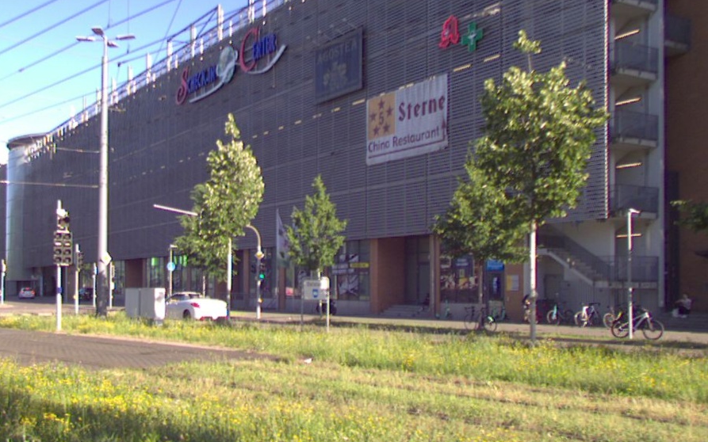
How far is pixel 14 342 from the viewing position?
2223 centimetres

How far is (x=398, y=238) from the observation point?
4736 cm

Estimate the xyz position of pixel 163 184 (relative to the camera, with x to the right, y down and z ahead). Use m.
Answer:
(-18.56, -3.54, 75.76)

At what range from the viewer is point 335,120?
52.7 meters

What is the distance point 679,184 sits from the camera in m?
40.7

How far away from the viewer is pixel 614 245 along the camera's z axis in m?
38.9

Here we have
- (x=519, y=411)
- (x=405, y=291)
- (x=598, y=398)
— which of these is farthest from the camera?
(x=405, y=291)

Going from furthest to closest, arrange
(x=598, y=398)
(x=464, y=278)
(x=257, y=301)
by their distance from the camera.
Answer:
(x=257, y=301) → (x=464, y=278) → (x=598, y=398)

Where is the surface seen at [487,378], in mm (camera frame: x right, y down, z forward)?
(2256, 2672, 14204)

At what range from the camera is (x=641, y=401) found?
1236 cm

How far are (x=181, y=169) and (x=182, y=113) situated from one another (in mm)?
7832

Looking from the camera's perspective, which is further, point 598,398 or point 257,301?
point 257,301

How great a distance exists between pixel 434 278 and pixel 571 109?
2881 centimetres

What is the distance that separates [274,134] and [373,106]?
11.5 metres

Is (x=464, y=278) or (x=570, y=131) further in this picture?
(x=464, y=278)

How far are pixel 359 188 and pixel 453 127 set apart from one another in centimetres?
885

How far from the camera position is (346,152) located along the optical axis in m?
52.6

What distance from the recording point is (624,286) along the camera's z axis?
37.1 m

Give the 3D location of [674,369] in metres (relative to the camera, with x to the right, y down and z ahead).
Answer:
(5.45, 2.54, 14.81)

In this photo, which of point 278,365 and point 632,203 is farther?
point 632,203

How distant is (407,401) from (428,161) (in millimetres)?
35011

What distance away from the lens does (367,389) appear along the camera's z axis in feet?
41.6

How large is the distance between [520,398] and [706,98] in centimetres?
3209
